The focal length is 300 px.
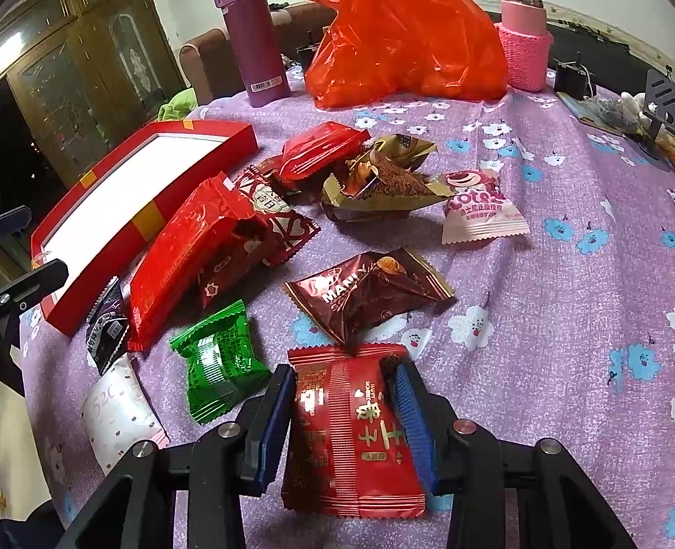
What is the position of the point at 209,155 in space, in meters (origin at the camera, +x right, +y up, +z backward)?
(-0.115, 0.108, -0.238)

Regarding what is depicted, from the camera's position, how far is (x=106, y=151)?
2.161m

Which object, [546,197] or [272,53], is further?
[272,53]

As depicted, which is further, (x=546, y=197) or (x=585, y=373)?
(x=546, y=197)

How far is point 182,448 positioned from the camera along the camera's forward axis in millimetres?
67

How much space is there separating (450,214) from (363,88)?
0.232 m

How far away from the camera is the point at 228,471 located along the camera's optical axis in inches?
2.28

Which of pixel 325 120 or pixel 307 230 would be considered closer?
pixel 307 230

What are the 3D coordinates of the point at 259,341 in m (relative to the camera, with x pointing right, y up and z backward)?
(-0.039, -0.033, -0.146)

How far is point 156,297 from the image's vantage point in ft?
0.476

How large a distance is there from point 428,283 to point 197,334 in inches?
4.57

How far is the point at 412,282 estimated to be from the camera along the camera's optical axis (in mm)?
137

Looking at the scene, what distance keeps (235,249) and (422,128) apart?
0.678 ft

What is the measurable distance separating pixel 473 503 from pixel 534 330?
103 millimetres

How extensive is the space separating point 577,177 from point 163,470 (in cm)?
28.9

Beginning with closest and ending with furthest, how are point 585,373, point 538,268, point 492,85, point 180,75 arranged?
point 585,373 < point 538,268 < point 492,85 < point 180,75

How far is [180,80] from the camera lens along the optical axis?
2.451 m

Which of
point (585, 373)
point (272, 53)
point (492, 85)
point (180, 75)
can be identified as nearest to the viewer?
point (585, 373)

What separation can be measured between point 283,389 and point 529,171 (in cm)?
23.2

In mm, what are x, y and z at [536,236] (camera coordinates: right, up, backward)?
(122, 25, -156)

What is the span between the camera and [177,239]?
154 mm

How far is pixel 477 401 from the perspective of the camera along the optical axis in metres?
0.108

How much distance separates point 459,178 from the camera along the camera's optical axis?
0.169 meters
